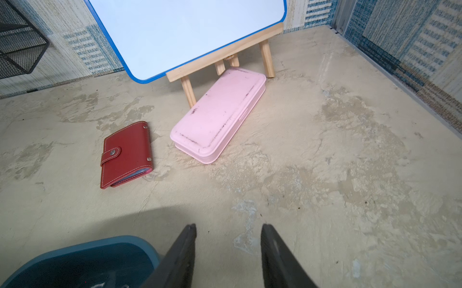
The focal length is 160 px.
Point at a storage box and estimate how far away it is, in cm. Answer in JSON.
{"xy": [201, 135], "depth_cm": 25.6}
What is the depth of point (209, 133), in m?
0.256
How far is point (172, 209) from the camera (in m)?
0.229
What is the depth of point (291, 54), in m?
0.399
